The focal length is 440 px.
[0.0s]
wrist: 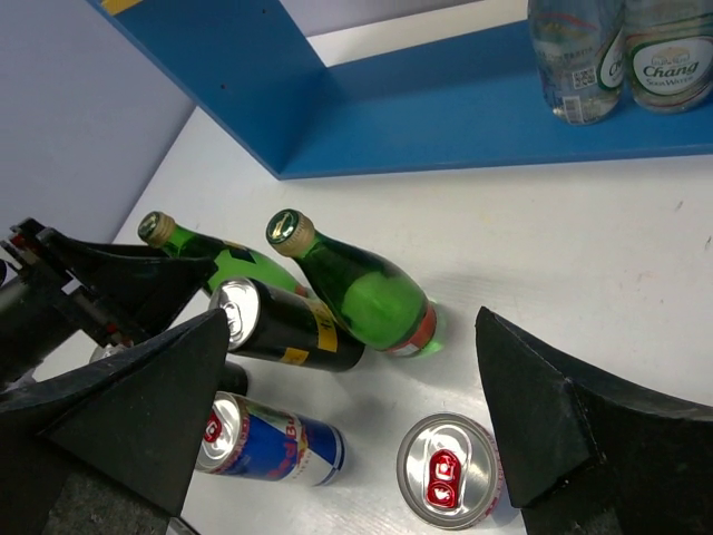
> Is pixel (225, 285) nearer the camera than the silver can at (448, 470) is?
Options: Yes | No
No
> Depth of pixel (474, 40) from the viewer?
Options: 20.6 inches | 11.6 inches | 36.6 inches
20.6 inches
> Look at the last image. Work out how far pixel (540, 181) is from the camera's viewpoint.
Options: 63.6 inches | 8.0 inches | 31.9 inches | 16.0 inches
16.0 inches
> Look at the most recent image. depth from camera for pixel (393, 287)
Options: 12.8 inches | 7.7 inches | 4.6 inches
12.8 inches
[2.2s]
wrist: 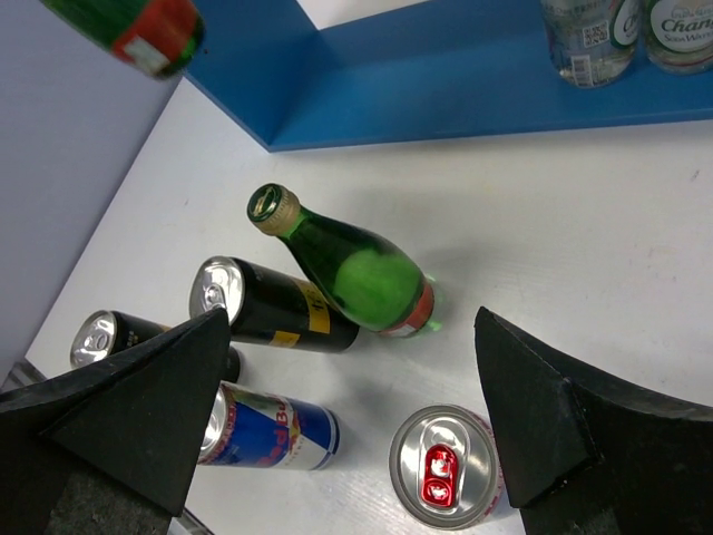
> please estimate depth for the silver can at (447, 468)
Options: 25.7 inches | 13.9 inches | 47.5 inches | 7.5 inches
7.5 inches
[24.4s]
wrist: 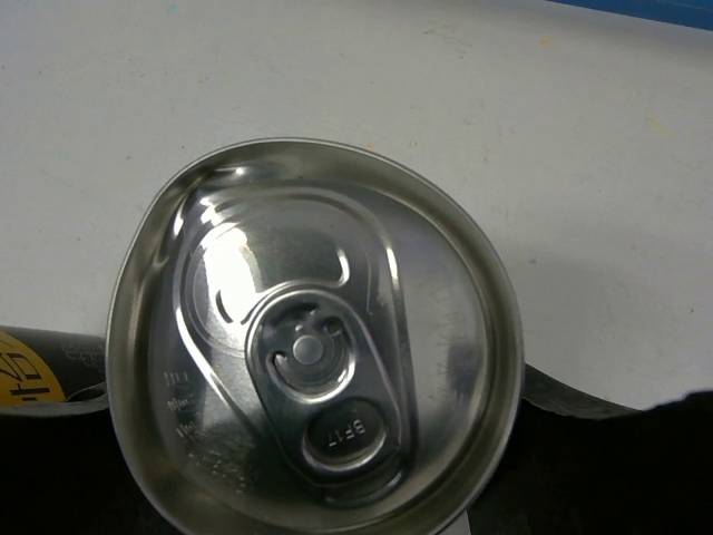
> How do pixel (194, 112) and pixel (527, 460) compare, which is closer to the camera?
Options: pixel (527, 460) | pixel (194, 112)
pixel (527, 460)
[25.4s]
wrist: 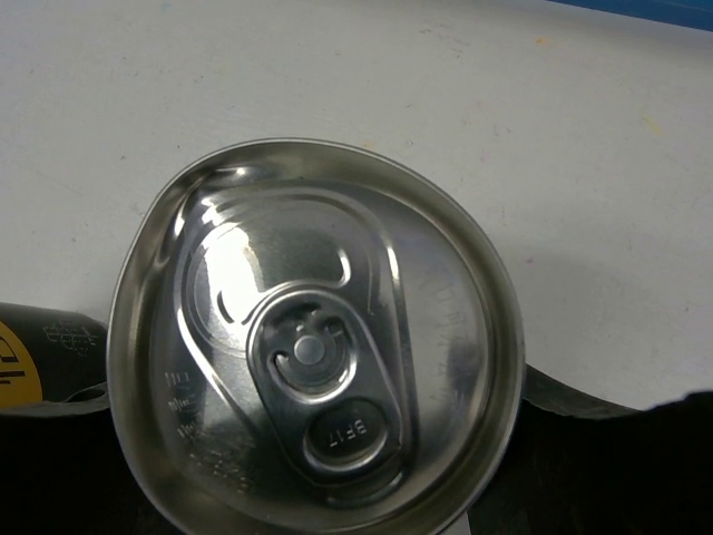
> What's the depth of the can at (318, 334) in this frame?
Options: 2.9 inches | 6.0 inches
2.9 inches
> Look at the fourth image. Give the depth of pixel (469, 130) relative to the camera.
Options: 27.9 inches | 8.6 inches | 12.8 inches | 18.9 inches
8.6 inches
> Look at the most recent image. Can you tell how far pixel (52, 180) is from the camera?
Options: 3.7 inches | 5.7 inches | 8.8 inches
8.8 inches
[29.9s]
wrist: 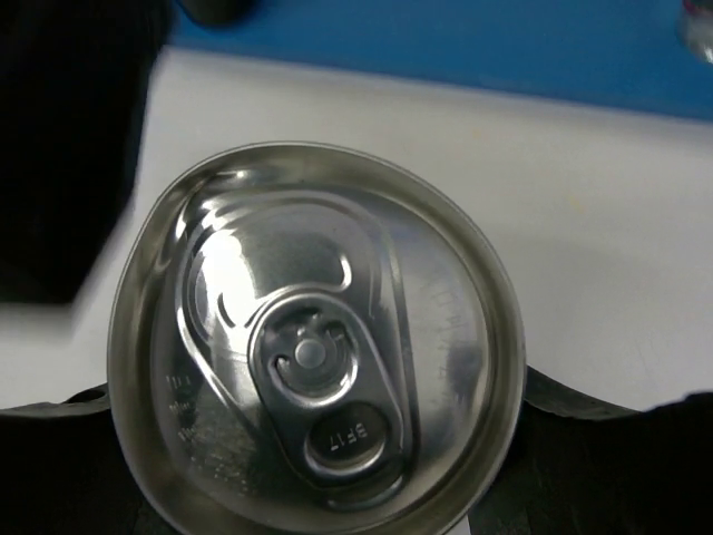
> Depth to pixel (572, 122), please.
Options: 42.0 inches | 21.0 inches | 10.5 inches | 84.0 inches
10.5 inches
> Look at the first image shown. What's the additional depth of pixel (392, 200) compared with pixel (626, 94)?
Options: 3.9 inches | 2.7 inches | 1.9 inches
3.9 inches
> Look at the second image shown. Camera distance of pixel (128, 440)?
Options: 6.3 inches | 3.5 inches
3.5 inches
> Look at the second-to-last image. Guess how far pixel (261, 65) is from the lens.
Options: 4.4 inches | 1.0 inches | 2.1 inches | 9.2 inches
9.2 inches
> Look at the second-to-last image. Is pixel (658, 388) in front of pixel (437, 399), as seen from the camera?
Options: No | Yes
No
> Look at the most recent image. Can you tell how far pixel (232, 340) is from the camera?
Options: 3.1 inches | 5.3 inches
3.1 inches
